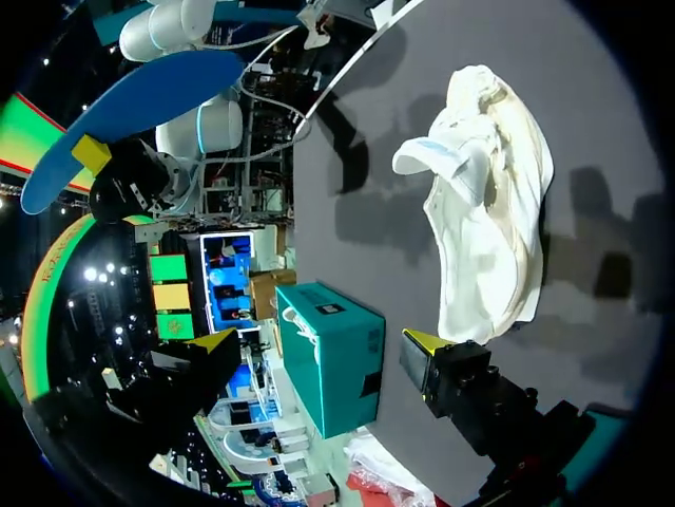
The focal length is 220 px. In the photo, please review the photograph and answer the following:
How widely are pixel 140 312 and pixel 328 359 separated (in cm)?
817.9

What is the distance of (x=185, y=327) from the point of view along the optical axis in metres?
6.276

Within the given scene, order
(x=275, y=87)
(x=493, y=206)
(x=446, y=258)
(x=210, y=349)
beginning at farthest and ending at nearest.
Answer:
(x=275, y=87), (x=446, y=258), (x=493, y=206), (x=210, y=349)

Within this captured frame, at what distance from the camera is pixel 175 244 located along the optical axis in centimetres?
625.8

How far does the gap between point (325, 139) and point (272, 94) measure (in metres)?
2.414

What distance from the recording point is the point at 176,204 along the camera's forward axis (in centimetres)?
29.8

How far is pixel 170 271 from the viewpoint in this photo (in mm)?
6143

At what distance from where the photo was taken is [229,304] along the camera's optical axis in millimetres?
6911

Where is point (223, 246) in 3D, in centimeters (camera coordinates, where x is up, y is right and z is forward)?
(15.8, -348.0, 681.4)

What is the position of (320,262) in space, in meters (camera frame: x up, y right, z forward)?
(-0.035, -0.026, 0.702)

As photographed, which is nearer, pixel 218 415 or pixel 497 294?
pixel 497 294

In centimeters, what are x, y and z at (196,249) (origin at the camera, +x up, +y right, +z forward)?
(5.4, -444.6, 661.6)

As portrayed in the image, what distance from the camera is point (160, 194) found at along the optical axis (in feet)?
0.798

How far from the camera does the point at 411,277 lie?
13.50 inches

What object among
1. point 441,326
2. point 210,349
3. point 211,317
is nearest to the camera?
point 210,349

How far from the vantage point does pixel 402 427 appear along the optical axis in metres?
0.343

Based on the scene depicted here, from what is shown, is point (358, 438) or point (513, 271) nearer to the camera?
point (513, 271)

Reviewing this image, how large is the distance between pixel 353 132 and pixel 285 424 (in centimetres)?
630.0

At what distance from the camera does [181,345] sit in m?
0.070

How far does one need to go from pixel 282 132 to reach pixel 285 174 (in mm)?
569

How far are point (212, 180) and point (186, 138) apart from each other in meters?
1.996

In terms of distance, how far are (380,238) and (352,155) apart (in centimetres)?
21.1

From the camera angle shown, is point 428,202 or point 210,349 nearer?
point 210,349
